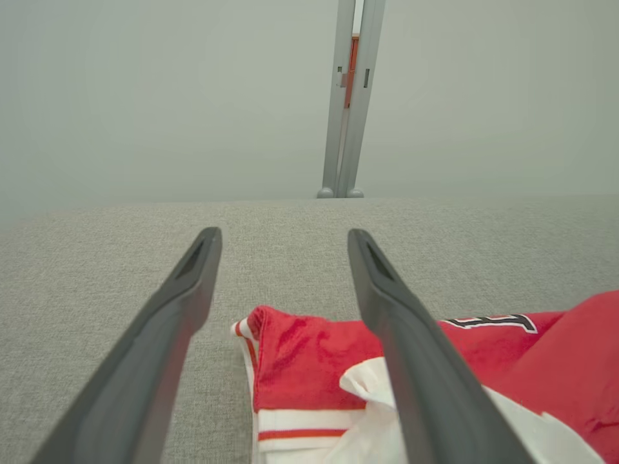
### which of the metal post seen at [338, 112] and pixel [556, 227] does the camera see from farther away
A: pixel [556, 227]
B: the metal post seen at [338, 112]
B

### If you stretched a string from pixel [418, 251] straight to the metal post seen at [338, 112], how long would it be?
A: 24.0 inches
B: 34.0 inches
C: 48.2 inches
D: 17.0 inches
D

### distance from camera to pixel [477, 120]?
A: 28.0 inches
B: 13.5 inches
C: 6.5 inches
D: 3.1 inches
A

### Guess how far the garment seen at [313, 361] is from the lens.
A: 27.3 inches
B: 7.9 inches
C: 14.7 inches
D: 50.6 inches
B

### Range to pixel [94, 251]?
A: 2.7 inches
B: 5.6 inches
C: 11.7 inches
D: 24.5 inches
C

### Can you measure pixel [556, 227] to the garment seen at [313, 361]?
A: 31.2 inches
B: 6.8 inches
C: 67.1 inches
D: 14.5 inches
D

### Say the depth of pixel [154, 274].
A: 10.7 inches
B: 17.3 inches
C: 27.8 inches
A

